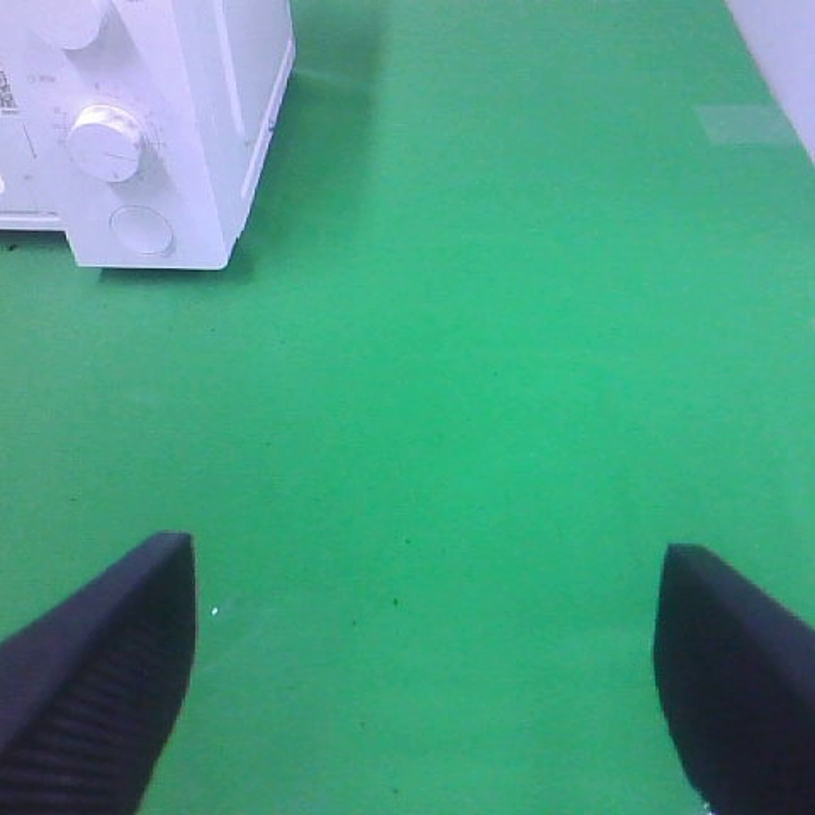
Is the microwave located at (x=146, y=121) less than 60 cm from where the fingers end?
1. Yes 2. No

1

